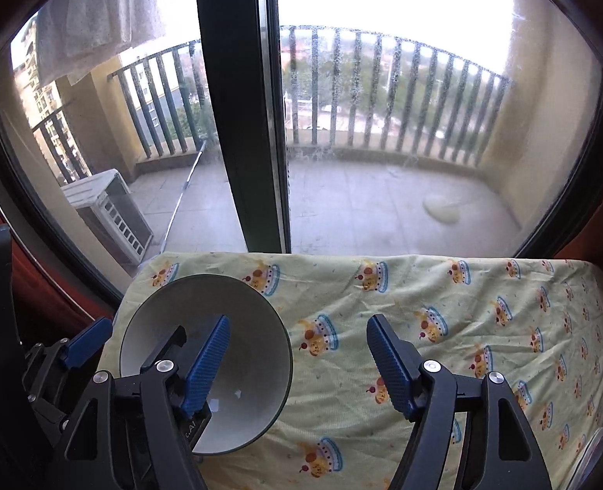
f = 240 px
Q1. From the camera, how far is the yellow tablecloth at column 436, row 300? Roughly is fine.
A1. Maybe 23cm.

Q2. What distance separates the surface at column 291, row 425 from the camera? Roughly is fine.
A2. I'd estimate 16cm.

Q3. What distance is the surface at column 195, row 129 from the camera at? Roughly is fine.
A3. It's about 172cm away.

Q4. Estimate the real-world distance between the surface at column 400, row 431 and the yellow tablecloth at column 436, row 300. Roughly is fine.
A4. Roughly 14cm in a straight line.

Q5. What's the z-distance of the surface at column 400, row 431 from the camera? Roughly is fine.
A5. The depth is 15cm.

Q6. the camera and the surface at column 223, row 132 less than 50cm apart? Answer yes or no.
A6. yes

